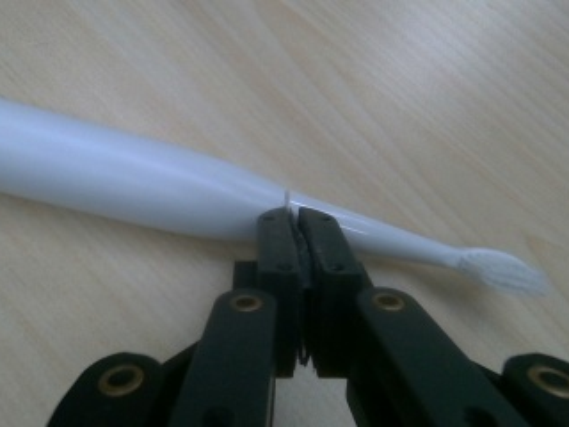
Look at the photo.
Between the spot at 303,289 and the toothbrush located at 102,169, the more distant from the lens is the toothbrush located at 102,169.
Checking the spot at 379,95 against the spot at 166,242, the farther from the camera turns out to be the spot at 379,95.
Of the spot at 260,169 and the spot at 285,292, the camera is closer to the spot at 285,292.
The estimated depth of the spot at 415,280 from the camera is 5.2 inches.
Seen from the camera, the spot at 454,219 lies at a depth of 5.7 inches.
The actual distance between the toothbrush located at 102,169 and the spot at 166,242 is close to 1.1 inches.
